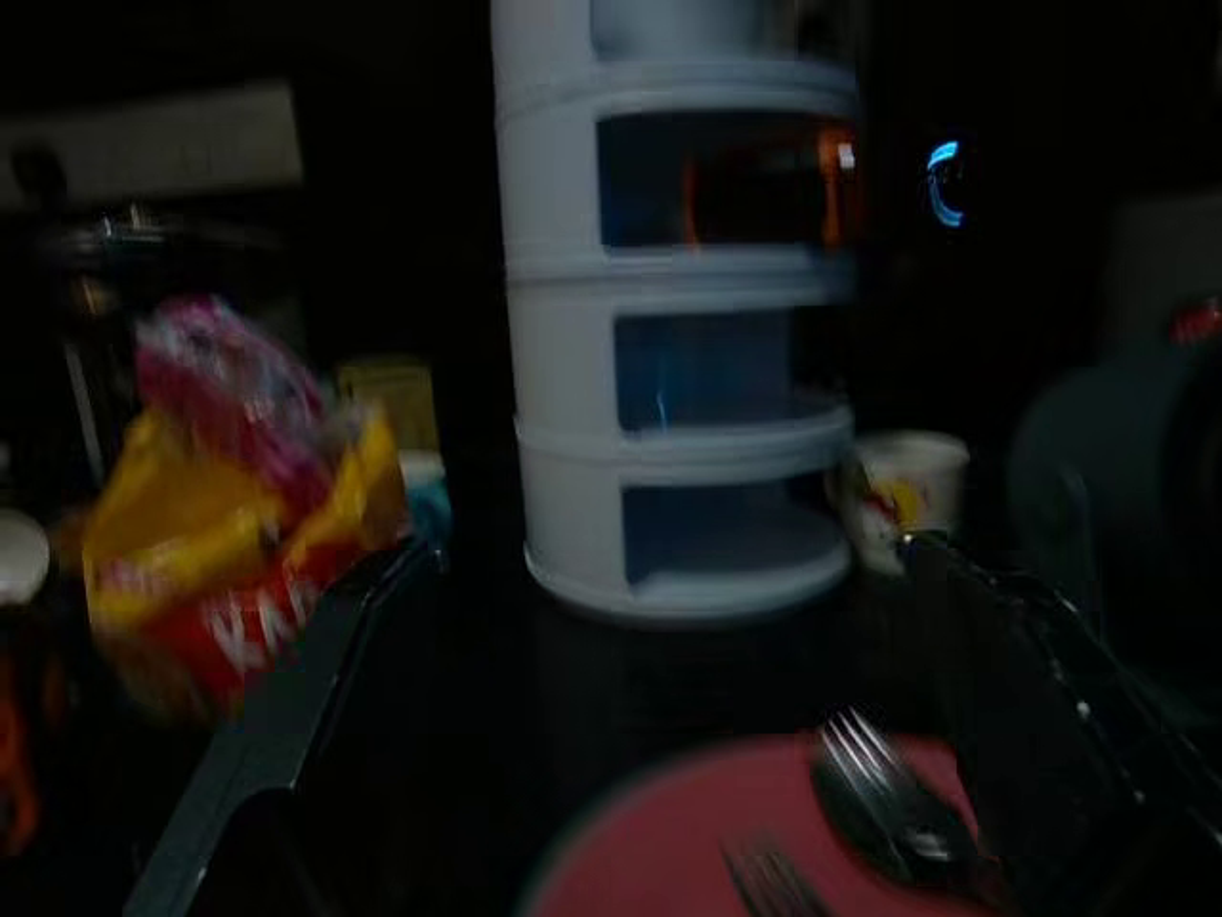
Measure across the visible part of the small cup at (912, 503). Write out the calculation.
True span ≈ 8.7 cm
Opposite edges: (833, 503), (959, 503)
Span in pixels = 959 - 833 = 126 px
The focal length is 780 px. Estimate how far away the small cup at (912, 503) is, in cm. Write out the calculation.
Depth = focal length * true span / span in pixels = 780 * 8.7 / 126 = 53.9 cm
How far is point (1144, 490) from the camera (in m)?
0.322
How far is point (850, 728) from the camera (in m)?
0.309
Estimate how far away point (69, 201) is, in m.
0.847
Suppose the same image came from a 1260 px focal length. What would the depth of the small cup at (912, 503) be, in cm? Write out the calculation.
Depth = focal length * true span / span in pixels = 1260 * 8.7 / 126 = 87.0 cm
